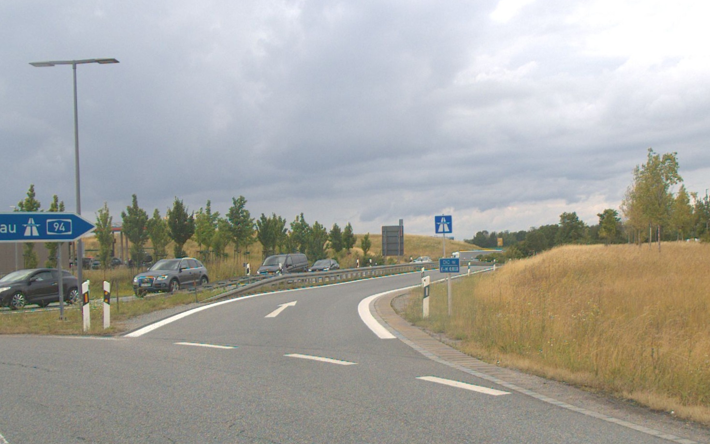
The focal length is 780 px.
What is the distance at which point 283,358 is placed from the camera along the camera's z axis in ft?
37.5

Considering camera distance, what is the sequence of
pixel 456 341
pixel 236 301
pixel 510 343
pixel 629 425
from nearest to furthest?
pixel 629 425
pixel 510 343
pixel 456 341
pixel 236 301

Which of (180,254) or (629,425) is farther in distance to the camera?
(180,254)

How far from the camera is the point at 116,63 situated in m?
23.0

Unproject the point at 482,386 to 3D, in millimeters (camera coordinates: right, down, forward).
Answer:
(1436, 1767, 8777)

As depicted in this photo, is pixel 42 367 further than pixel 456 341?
No

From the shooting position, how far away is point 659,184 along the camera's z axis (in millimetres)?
49691

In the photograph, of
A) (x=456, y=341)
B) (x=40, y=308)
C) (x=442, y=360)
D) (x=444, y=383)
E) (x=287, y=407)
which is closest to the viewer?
(x=287, y=407)

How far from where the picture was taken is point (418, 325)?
54.3ft

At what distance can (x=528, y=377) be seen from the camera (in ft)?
30.8

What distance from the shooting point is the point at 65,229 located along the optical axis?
2091 cm

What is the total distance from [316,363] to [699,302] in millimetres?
7426

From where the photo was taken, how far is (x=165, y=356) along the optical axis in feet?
39.4

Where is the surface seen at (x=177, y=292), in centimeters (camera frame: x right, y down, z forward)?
(-724, 274, 3181)

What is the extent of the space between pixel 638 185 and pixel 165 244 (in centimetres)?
4472

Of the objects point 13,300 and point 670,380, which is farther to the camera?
point 13,300

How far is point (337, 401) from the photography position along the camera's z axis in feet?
26.3

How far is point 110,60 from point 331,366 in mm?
15365

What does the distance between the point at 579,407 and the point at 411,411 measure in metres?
1.63

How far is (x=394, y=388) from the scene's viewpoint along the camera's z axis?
8697mm

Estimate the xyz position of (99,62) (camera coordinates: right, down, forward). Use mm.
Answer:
(-7427, -4410, 22791)

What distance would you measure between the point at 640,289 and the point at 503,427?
1221 cm

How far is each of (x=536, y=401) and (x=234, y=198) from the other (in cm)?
7009
